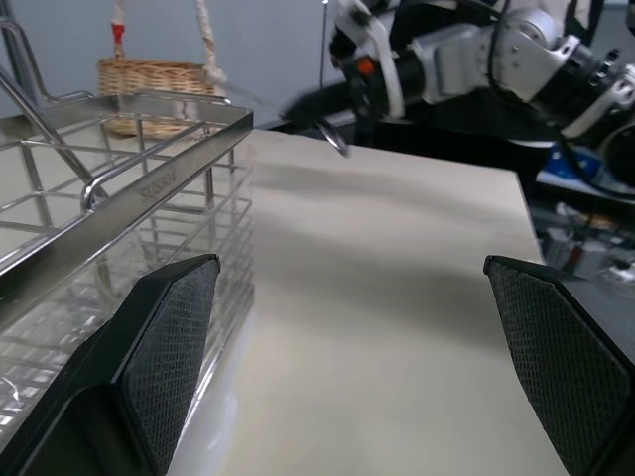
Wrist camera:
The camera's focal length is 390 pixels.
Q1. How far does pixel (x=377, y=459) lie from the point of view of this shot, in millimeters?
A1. 188 mm

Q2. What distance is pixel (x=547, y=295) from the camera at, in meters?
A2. 0.075 m

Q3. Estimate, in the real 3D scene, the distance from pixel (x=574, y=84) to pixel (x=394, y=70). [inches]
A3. 5.3 in

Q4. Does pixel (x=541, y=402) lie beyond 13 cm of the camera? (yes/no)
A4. no

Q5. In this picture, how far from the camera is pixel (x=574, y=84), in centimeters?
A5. 29.4 cm

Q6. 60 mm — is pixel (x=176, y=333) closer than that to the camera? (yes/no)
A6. no

